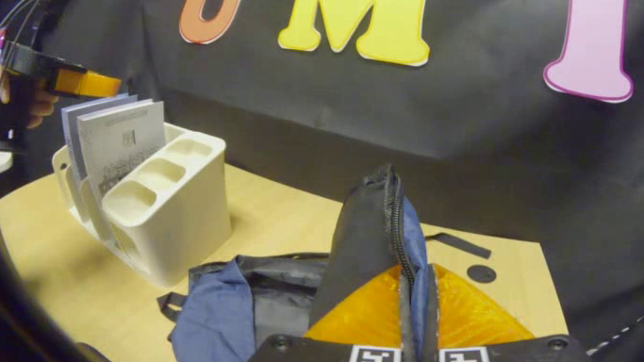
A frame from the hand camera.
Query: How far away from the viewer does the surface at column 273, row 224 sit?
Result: About 64.0 centimeters
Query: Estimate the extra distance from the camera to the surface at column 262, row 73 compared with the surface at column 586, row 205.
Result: About 28.0 centimeters
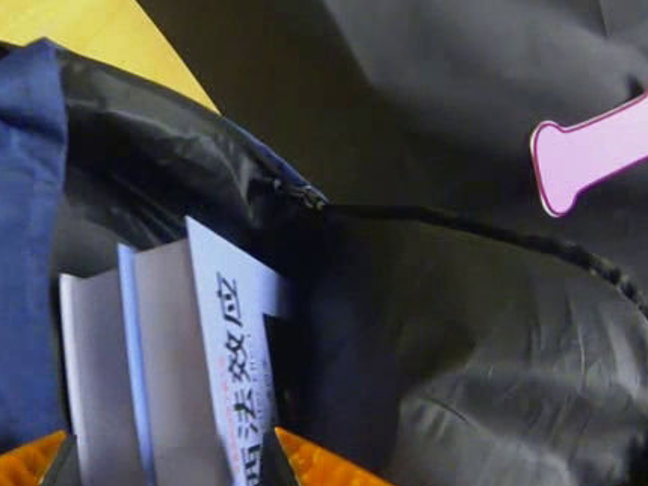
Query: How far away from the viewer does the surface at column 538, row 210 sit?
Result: About 63.0 centimeters
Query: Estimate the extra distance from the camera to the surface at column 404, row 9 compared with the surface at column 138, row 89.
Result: About 25.8 centimeters
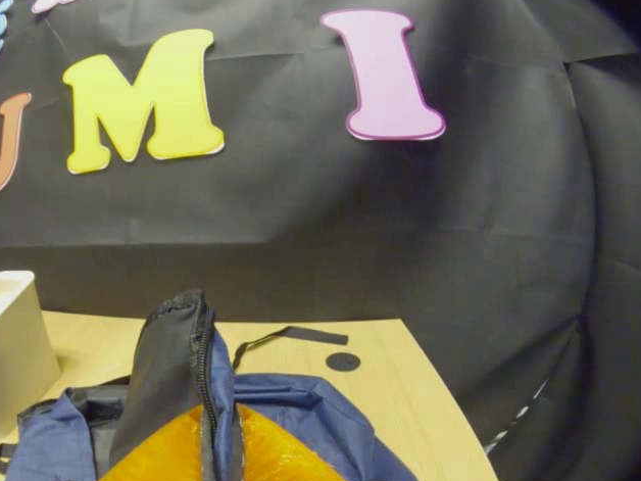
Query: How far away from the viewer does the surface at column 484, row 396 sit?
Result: About 63.0 centimeters
